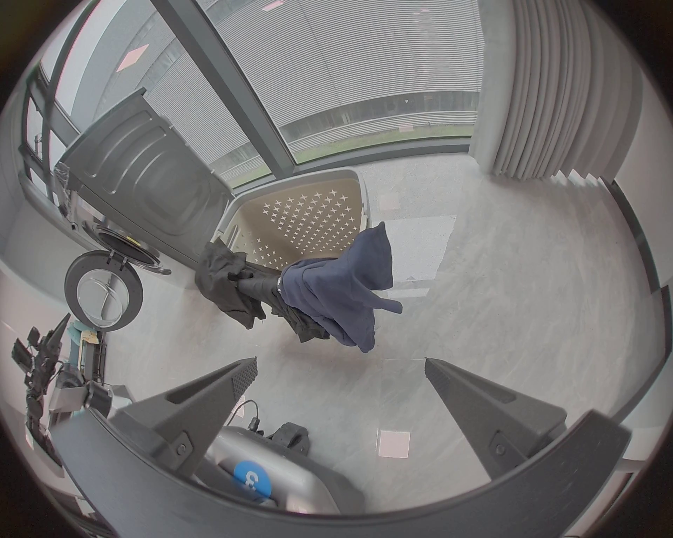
> am i right that the navy garment at (x=339, y=290) is further from camera than the spot at (x=285, y=406)
True or false?
false
> What's the distance to the spot at (x=438, y=266) from the camera position, in cm? A rough figure will do. Just the number.
55
> Please tell me the depth of the spot at (x=235, y=393) as seen from the camera. [cm] A rough figure will do. Just the number.
7
> How much distance separates the camera from the spot at (x=495, y=343), in cm? A rough figure will do. Just the number.
39
> What's the camera's distance to the spot at (x=311, y=174), in cm? A rough figure will do. Just the number.
38
